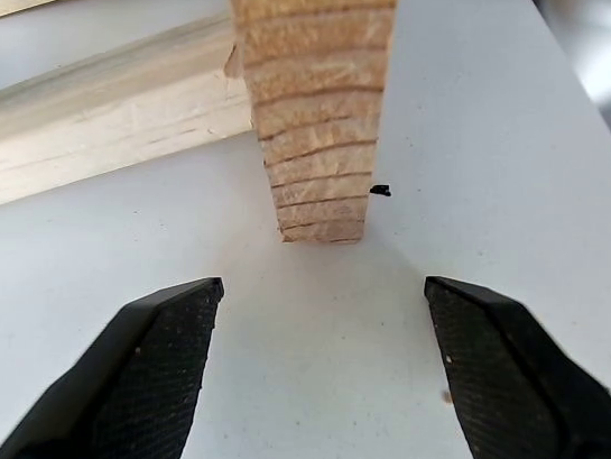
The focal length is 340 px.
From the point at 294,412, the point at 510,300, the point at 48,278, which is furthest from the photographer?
the point at 48,278

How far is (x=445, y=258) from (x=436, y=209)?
18mm

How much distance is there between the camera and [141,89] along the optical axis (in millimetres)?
110

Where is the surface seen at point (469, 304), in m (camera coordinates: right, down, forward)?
(0.037, 0.017, 0.074)

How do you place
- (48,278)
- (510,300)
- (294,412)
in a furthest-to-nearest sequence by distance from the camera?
1. (48,278)
2. (294,412)
3. (510,300)

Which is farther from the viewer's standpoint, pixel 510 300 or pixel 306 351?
pixel 306 351

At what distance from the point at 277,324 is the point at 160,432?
0.141ft

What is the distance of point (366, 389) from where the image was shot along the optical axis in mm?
90

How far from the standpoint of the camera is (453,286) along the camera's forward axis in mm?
81

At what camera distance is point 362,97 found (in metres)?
0.069

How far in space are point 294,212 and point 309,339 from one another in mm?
38

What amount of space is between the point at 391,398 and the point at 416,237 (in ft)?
0.164

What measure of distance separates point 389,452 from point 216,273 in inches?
2.86

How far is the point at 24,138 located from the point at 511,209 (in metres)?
0.158

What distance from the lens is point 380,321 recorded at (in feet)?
0.323

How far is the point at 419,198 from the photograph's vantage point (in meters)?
0.116

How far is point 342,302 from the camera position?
0.337 ft

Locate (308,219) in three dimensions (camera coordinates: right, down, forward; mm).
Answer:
(1, -3, 102)

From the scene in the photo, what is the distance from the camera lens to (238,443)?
0.086 metres

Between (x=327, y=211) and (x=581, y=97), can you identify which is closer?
(x=327, y=211)

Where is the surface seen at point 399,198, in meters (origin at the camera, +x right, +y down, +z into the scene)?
(0.032, -0.011, 0.117)

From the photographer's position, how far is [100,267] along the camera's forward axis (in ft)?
0.382
